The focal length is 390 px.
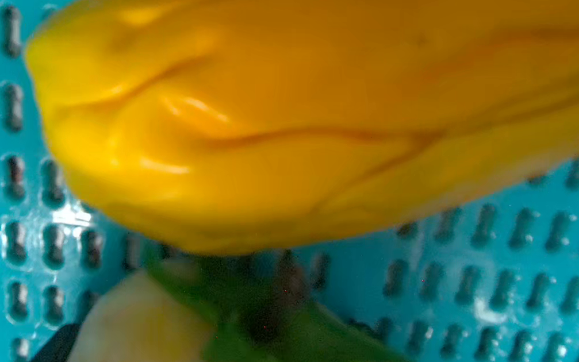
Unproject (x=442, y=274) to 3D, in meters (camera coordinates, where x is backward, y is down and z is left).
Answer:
(-0.107, 0.020, -0.036)

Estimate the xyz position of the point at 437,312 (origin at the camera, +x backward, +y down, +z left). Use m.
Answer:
(-0.110, 0.030, -0.035)

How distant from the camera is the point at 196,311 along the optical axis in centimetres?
6.9

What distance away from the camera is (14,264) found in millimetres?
85

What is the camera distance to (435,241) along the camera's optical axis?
0.337 feet

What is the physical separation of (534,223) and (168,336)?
0.290ft

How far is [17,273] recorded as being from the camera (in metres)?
0.086

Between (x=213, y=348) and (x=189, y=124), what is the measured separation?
0.036 metres

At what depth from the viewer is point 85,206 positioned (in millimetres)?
83

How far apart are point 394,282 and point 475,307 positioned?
0.021 m

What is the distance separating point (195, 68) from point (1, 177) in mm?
65

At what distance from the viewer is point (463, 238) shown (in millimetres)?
104

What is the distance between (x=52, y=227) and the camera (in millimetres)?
85

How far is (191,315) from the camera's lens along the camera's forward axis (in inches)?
2.66

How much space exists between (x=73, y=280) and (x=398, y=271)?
0.261 feet

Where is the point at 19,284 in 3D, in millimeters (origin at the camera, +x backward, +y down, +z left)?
(-88, 24, 66)

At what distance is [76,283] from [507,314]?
10.7cm

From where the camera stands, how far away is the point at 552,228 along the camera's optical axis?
108 mm
